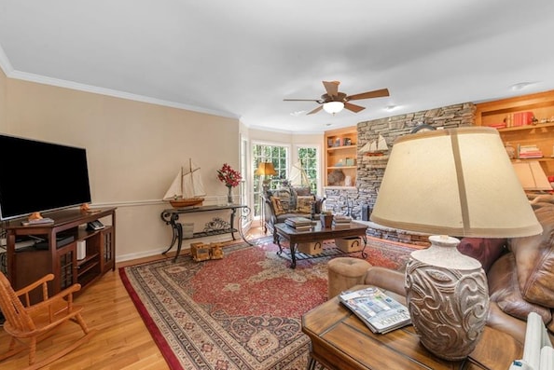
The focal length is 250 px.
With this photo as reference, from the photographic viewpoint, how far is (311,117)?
16.5 feet

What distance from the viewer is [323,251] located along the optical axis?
3.83m

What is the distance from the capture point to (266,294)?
2541 millimetres

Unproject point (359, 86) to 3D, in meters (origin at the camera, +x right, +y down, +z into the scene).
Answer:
(1.10, -1.32, 3.22)

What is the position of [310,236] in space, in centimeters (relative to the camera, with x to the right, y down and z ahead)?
(44, 67, 323)

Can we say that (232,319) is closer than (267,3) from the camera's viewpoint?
No

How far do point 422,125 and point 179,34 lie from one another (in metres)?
4.30

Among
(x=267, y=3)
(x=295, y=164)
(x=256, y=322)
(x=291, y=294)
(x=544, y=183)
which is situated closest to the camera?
(x=267, y=3)

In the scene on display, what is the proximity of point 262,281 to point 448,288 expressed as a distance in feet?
7.57

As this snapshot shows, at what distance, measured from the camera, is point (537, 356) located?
2.29ft

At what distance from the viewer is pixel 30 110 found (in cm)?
294

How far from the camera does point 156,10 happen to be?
179cm

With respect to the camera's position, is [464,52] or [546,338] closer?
[546,338]

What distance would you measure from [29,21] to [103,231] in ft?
6.84

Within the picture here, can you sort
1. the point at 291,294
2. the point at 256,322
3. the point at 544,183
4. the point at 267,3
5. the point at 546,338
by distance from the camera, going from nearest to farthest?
1. the point at 546,338
2. the point at 267,3
3. the point at 256,322
4. the point at 291,294
5. the point at 544,183

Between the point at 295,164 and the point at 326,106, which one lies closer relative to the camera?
the point at 326,106

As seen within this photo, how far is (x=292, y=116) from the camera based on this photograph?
192 inches

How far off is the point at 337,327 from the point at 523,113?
480 centimetres

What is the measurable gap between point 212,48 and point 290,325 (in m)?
2.57

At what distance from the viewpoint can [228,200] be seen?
452 cm

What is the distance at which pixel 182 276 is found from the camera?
3041 mm

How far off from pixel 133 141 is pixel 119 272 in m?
1.81

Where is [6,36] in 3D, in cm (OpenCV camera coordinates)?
(-232, -128, 215)
